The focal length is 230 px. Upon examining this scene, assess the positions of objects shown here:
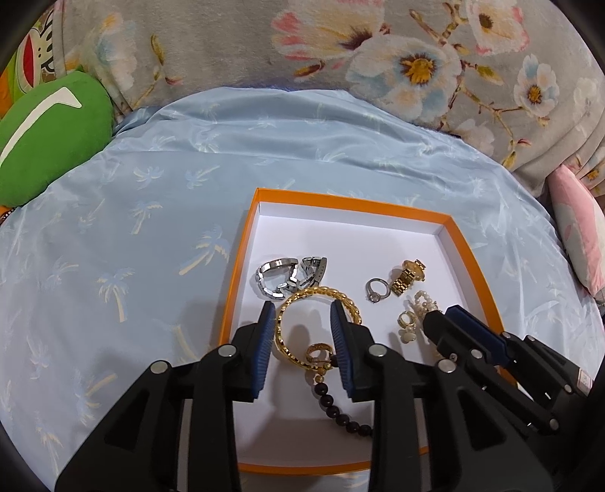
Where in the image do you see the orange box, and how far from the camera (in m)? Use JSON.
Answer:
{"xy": [242, 265], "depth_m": 0.159}

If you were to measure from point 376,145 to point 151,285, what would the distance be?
333mm

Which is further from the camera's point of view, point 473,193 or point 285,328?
point 473,193

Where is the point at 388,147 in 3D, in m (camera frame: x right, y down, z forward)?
(0.130, -0.149, 0.313)

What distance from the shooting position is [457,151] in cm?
35.6

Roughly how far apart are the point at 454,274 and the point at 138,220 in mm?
332

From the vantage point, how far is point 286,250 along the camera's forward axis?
0.197 metres

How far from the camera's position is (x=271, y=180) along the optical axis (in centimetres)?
26.6

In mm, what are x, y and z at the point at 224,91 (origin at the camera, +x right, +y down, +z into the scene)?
(-133, -263, 317)

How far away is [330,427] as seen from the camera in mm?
107

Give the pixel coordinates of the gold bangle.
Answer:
(316, 326)

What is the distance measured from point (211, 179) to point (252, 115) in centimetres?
14.4

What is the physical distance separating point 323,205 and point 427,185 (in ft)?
0.637

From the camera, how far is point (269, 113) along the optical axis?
31.7 cm

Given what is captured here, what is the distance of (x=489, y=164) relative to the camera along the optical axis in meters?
0.378

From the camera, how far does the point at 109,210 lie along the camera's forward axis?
20.2 cm

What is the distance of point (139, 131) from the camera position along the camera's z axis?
0.299 metres

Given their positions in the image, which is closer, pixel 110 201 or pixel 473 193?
pixel 110 201

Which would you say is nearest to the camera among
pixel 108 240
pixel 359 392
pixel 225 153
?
pixel 359 392
